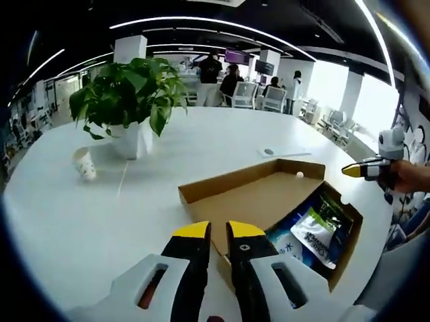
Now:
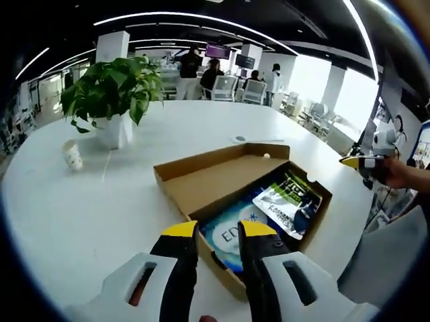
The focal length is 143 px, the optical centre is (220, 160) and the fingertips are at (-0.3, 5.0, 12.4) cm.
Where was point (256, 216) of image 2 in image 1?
[292, 245]
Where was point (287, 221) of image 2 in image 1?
[323, 250]
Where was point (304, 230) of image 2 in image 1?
[337, 258]
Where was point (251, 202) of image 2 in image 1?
[288, 231]
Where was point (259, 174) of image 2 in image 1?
[298, 200]
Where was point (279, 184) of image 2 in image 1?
[315, 209]
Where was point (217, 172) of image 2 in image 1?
[249, 194]
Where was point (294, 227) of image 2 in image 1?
[329, 256]
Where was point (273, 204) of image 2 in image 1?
[309, 231]
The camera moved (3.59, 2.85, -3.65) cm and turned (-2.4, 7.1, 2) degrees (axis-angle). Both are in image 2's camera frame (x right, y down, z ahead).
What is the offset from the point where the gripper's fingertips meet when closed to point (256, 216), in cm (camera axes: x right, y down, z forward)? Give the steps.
In image 1: (292, 245)
Lens distortion: too large to triangulate
Depth ≈ 24.5 cm
Right of the camera ≈ 6.8 cm
Down from the camera ≈ 10.5 cm
Offset = (right, down, depth) - fingertips = (6.8, 10.5, 24.5) - (-0.3, 5.0, 12.4) = (7.1, 5.5, 12.1) cm
Between the fingers? no
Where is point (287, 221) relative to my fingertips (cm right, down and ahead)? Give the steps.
In image 1: (323, 250)
Lens distortion: too large to triangulate
Depth ≈ 21.6 cm
Right of the camera ≈ 12.0 cm
Down from the camera ≈ 11.0 cm
Offset = (right, down, depth) - fingertips = (12.0, 11.0, 21.6) - (-0.3, 5.0, 12.4) = (12.3, 6.0, 9.2) cm
Between the fingers? no
